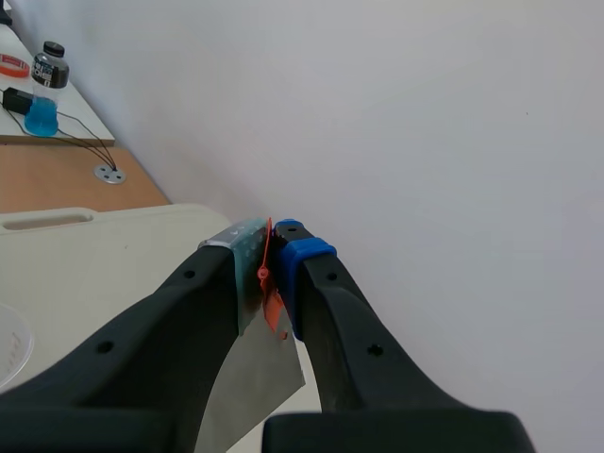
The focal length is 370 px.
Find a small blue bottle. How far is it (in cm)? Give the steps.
Position in the image: (49, 68)
Edge pixels: (41, 136), (54, 42)
Span in the image = √((54 − 41)² + (136 − 42)²) = 95 px
Physical span ≈ 22.7 cm
Distance from the camera = focal length × physical span / span in the image = 370 × 22.7 / 95 = 88.4 cm
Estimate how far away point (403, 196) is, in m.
0.617
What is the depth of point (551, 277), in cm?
51.5
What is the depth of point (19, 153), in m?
0.837
